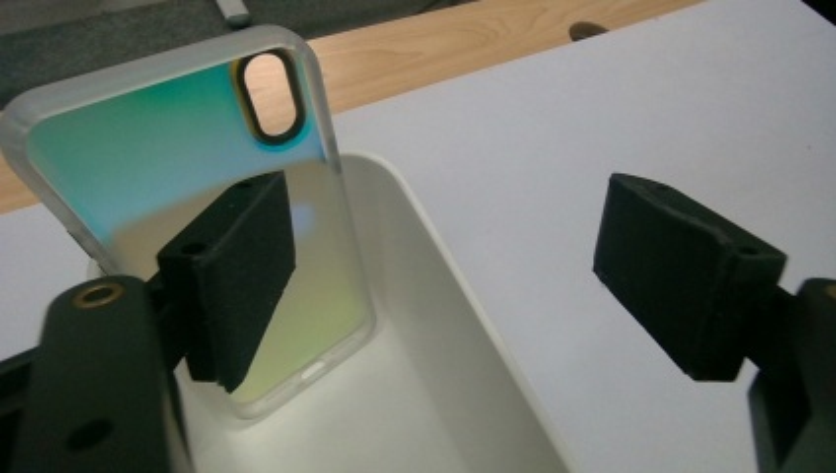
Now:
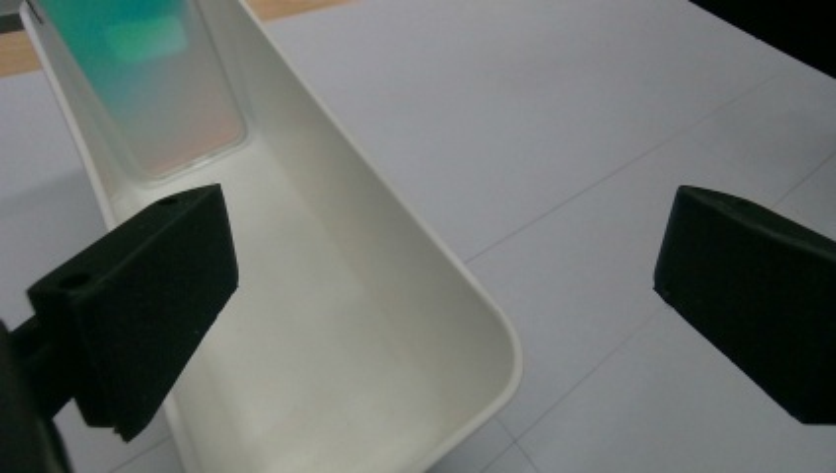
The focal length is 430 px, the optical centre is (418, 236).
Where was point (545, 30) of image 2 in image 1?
[725, 122]
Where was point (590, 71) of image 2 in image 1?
[791, 197]
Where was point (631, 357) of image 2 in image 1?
out of view
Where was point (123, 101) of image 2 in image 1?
hidden
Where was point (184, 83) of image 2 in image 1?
[305, 285]
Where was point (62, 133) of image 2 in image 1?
hidden
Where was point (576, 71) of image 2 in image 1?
[774, 197]
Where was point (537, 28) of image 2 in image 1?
[715, 118]
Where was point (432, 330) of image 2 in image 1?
out of view
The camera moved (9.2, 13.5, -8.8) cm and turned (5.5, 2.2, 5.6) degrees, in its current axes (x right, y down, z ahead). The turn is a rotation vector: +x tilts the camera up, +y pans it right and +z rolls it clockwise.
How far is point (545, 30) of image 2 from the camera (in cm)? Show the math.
Match in image 1: (725, 122)
Lens distortion: small
Without the rotation = (725, 122) rotated by (-5.5, -2.2, -5.6) degrees = (684, 140)
Parallax in x = 684 - 545 = 139 px
Pixels from centre = 684 - 418 = 266 px
Depth = (focal length * move right - pixels from centre * move ahead) / parallax = (430 * 9.2 - 266 * (-8.8)) / 139 = (3956 - (-2340.8)) / 139 = 6296.8 / 139 = 45.3 cm
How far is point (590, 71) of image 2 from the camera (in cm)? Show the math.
Match in image 1: (791, 197)
Lens distortion: small
Without the rotation = (791, 197) rotated by (-5.5, -2.2, -5.6) degrees = (757, 205)
Parallax in x = 757 - 590 = 167 px
Pixels from centre = 757 - 418 = 339 px
Depth = (focal length * move right - pixels from centre * move ahead) / parallax = (430 * 9.2 - 339 * (-8.8)) / 167 = (3956 - (-2983.2)) / 167 = 6939.2 / 167 = 41.6 cm
